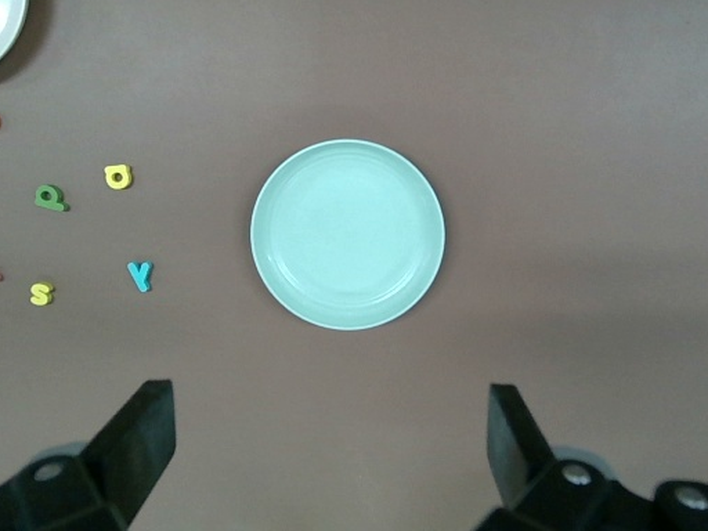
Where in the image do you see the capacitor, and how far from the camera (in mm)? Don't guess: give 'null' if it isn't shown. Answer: null
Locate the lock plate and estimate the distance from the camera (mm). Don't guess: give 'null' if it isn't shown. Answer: null
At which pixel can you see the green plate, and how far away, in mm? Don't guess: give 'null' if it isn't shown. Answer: <347, 234>, 570 millimetres
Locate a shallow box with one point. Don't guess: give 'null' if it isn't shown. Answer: null
